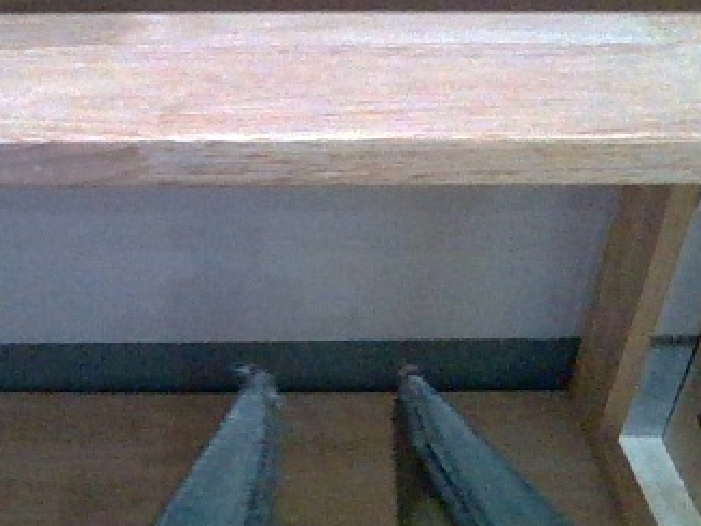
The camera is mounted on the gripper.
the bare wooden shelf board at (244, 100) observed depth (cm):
28.9
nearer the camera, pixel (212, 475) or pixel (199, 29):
pixel (212, 475)
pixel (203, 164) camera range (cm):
26.9
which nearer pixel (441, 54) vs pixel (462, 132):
pixel (462, 132)
